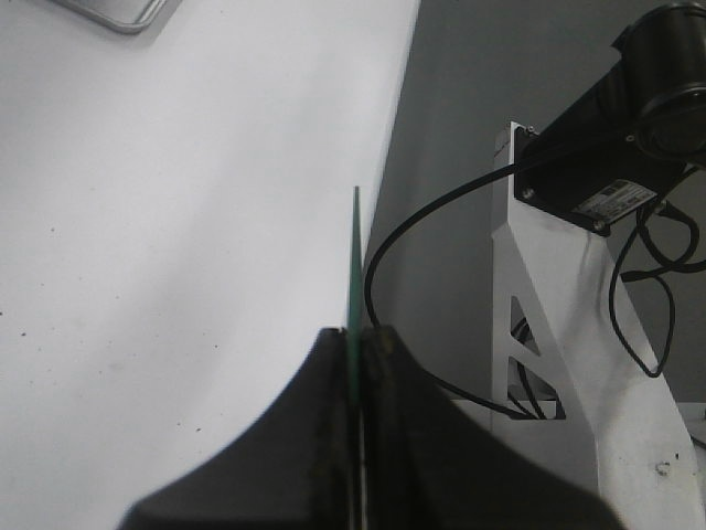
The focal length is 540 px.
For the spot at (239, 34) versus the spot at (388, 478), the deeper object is the spot at (239, 34).
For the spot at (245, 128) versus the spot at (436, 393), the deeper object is the spot at (245, 128).
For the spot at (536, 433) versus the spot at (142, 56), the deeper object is the spot at (536, 433).
